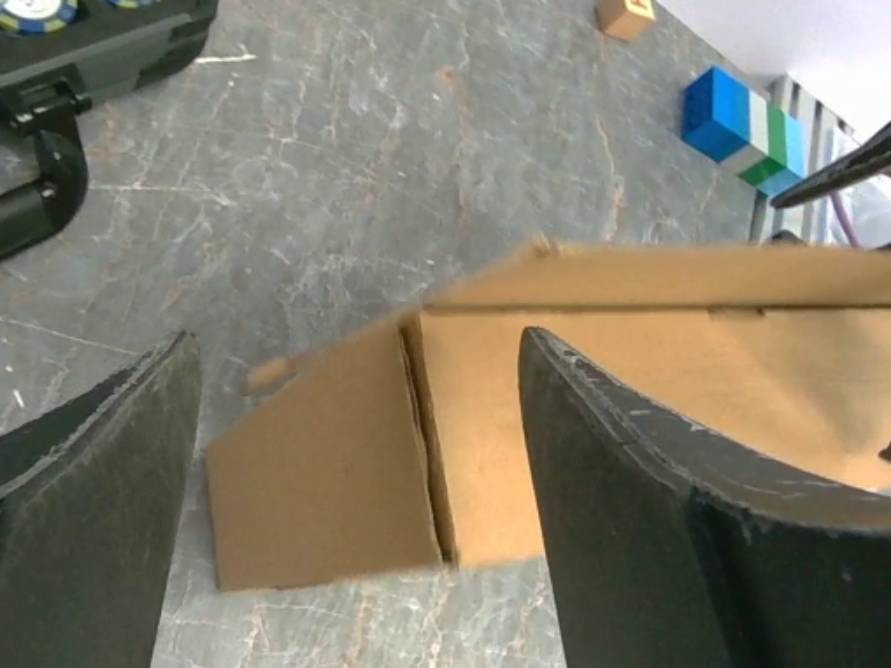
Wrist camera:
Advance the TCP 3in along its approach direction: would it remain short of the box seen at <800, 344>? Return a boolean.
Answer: False
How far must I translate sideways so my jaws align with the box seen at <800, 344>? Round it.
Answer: From here, 0.14m right.
